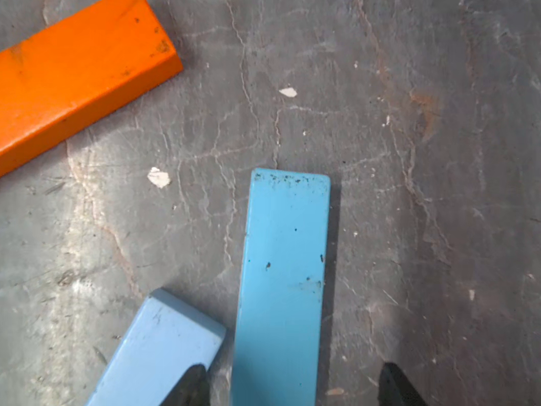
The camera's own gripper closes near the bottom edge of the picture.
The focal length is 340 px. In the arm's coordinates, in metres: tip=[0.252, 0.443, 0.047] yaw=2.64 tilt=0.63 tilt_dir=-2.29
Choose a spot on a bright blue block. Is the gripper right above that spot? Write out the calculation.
Bright blue block: pixel (282, 304)
Spot straight below the gripper: (286, 366)
Offset right in the image ≈ -0.003 m
Offset up in the image ≈ 0.019 m
Image right, in the arm's axes = (cos(yaw), sin(yaw)) = (cos(2.64), sin(2.64)) = (-0.877, 0.481)
Image up, in the arm's axes = (-sin(yaw), cos(yaw)) = (-0.481, -0.877)
Move = offset right × image right + offset up × image up = -0.003 × (-0.877, 0.481) + 0.019 × (-0.481, -0.877) = (-0.007, -0.018) m
Goal = tip + move = (0.252, 0.443) + (-0.007, -0.018) = (0.245, 0.425) m
Length of the move = √((-0.007)² + (-0.018)²) = 0.019 m
Lined up (within 0.02 m)? 0.019 < 0.02, so yes
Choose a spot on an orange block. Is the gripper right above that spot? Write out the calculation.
Orange block: pixel (29, 91)
Spot straight below the gripper: (286, 366)
Offset right in the image ≈ -0.087 m
Offset up in the image ≈ 0.084 m
Image right, in the arm's axes = (cos(yaw), sin(yaw)) = (cos(2.64), sin(2.64)) = (-0.877, 0.481)
Image up, in the arm's axes = (-sin(yaw), cos(yaw)) = (-0.481, -0.877)
Move = offset right × image right + offset up × image up = -0.087 × (-0.877, 0.481) + 0.084 × (-0.481, -0.877) = (0.036, -0.116) m
Goal = tip + move = (0.252, 0.443) + (0.036, -0.116) = (0.288, 0.327) m
Length of the move = √(0.036² + (-0.116)²) = 0.121 m
Lined up (within 0.02 m)? 0.121 ≥ 0.02, so no
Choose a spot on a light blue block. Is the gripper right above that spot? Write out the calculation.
Light blue block: pixel (136, 393)
Spot straight below the gripper: (286, 366)
Offset right in the image ≈ -0.048 m
Offset up in the image ≈ -0.006 m
Image right, in the arm's axes = (cos(yaw), sin(yaw)) = (cos(2.64), sin(2.64)) = (-0.877, 0.481)
Image up, in the arm's axes = (-sin(yaw), cos(yaw)) = (-0.481, -0.877)
Move = offset right × image right + offset up × image up = -0.048 × (-0.877, 0.481) + (-0.006) × (-0.481, -0.877) = (0.045, -0.018) m
Goal = tip + move = (0.252, 0.443) + (0.045, -0.018) = (0.297, 0.425) m
Length of the move = √(0.045² + (-0.018)²) = 0.048 m
Lined up (within 0.02 m)? 0.048 ≥ 0.02, so no
